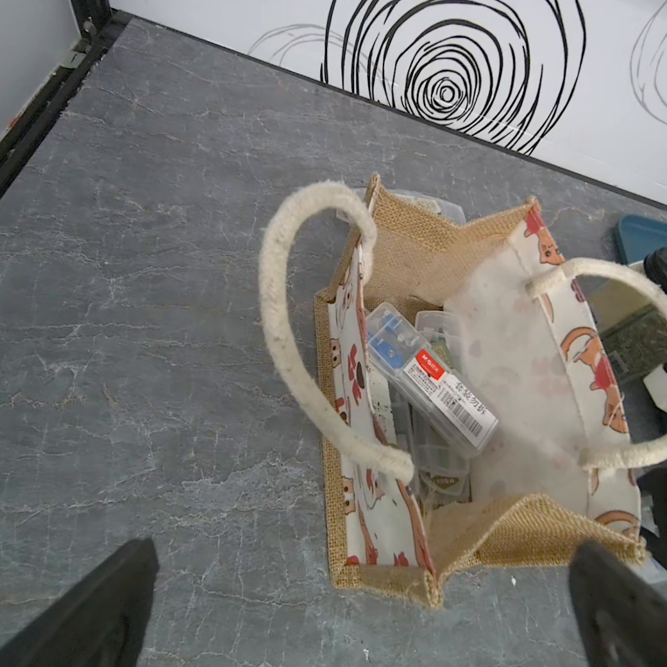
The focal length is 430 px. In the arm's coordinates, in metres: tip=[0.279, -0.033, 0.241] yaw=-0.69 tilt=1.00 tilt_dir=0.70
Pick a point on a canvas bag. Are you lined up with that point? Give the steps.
Canvas bag: pixel (415, 260)
Going straight down, the gripper lands at: (269, 562)
Gap right in the picture ≈ 0.077 m
Gap up in the picture ≈ 0.178 m
Picture right, in the arm's axes = (cos(yaw), sin(yaw)) = (cos(-0.69), sin(-0.69)) = (0.771, -0.637)
Picture up, in the arm's axes = (-sin(yaw), cos(yaw)) = (0.637, 0.771)
Move = gap right * picture right + gap up * picture up = 0.077 * (0.771, -0.637) + 0.178 * (0.637, 0.771) = (0.173, 0.088) m
Target = tip + move = (0.279, -0.033) + (0.173, 0.088) = (0.452, 0.055) m
Length of the move = sqrt(0.173^2 + 0.088^2) = 0.194 m
Lined up (within 0.02 m)? 0.194 >= 0.02, so no
